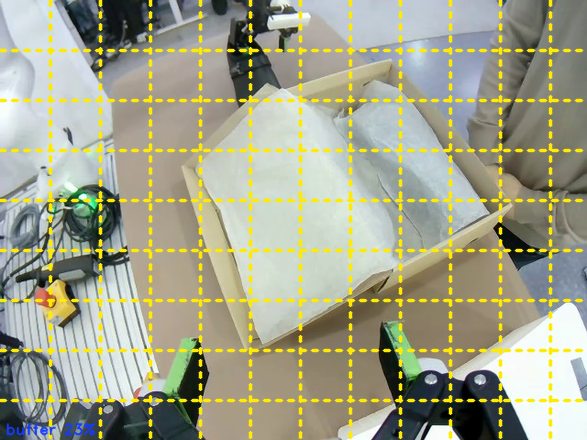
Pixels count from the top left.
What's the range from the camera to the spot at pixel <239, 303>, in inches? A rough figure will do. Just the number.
18
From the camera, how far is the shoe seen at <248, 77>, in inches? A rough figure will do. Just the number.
24
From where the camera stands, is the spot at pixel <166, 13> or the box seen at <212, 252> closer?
box seen at <212, 252>
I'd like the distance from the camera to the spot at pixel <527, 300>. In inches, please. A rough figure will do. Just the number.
17
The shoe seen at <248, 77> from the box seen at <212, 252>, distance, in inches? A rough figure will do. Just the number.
14
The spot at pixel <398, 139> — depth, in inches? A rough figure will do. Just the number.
18
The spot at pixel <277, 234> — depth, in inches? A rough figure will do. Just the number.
18
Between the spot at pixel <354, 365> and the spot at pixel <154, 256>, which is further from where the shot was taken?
spot at pixel <154, 256>
